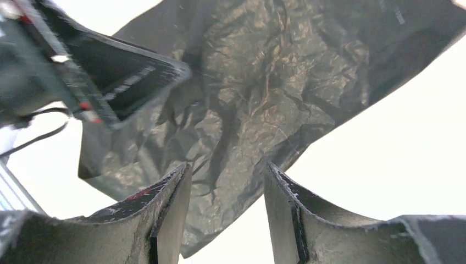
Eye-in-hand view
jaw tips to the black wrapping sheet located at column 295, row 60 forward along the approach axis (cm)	13
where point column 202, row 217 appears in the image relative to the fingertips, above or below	below
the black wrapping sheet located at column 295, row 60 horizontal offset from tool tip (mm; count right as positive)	68
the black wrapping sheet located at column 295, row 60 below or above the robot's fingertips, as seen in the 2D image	above
